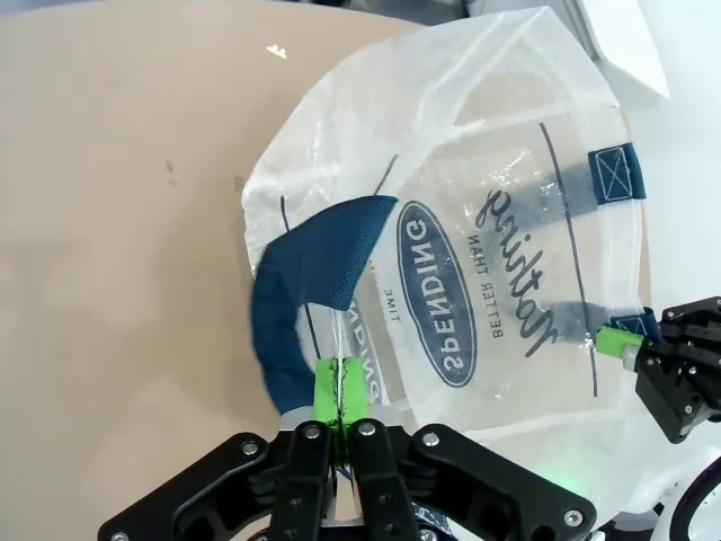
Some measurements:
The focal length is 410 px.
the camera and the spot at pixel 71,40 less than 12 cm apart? no
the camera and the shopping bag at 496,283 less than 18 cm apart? no
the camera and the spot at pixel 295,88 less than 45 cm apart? yes
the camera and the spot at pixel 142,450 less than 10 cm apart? no
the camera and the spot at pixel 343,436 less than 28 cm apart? yes
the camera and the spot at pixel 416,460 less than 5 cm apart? no
